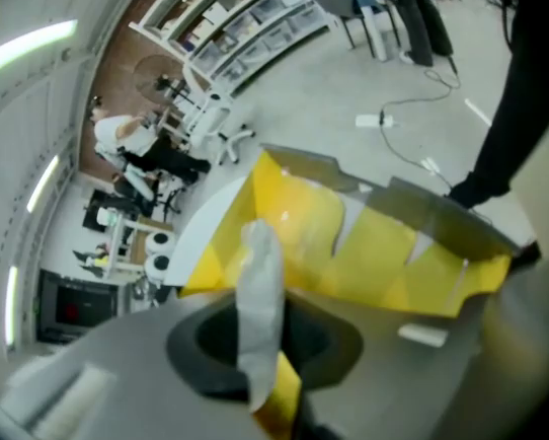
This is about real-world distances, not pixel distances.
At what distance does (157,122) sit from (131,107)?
0.78 metres

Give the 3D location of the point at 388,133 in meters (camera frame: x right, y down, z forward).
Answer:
(0.670, -0.483, 0.703)

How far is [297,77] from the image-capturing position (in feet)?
4.17

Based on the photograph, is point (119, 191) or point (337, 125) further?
point (119, 191)

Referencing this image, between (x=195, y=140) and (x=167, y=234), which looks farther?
(x=167, y=234)

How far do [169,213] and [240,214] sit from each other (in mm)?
2553

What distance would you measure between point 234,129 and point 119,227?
173.4cm

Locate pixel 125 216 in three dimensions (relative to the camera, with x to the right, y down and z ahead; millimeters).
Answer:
(-3089, -25, 2323)

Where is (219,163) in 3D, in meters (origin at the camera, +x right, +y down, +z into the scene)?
(-0.592, -0.609, 1.510)

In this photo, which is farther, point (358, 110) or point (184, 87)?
point (184, 87)

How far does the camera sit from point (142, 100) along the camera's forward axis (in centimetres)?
175.5

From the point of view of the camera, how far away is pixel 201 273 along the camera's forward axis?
0.15 meters

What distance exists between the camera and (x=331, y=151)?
2.901ft

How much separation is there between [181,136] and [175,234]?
196.3 cm

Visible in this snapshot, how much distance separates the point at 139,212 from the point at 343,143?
2.27m

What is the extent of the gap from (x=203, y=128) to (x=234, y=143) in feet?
1.82

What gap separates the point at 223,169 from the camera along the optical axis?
152.1 centimetres

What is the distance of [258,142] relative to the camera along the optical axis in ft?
4.28

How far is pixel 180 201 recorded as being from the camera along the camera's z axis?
76.82 inches

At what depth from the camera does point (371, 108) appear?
0.78 metres

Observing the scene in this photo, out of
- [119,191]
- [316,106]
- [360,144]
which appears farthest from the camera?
[119,191]

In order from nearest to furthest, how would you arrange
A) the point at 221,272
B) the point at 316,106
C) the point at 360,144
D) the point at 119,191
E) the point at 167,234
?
the point at 221,272, the point at 360,144, the point at 316,106, the point at 167,234, the point at 119,191

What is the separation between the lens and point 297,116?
112.4 cm
